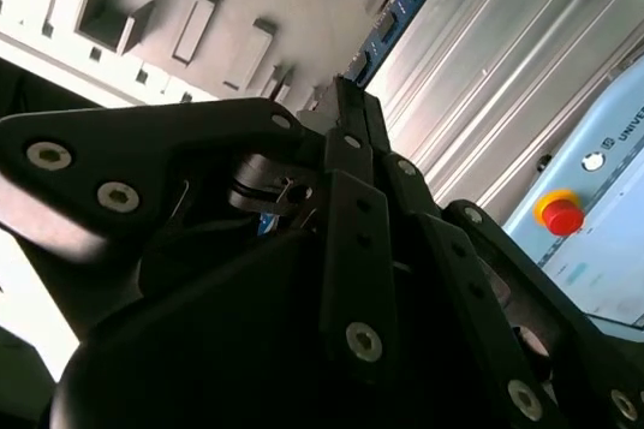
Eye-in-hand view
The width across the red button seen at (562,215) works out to 29mm.
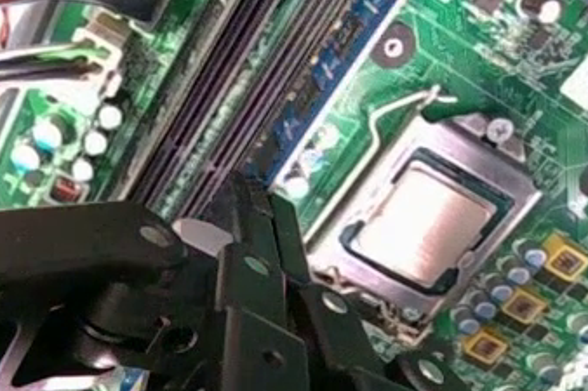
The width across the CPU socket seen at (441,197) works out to 57mm.
